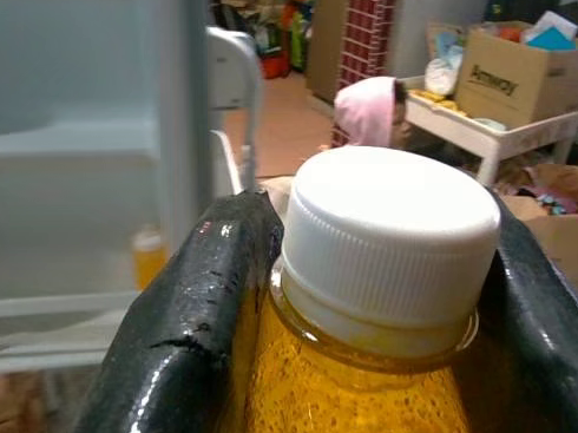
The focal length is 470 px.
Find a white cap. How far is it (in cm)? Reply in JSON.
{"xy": [391, 241], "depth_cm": 5.8}
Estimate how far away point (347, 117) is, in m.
1.32
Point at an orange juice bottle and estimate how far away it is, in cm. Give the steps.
Location: (150, 254)
Edges: (133, 258), (166, 255)
Size in the image = √((166 - 133)² + (258 - 255)²) = 33 px
True size ≈ 4.7 cm
Distance from the camera = focal length · true size / size in the image = 470 · 4.7 / 33 = 66.9 cm
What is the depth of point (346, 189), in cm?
6.7
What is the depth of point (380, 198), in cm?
6.5
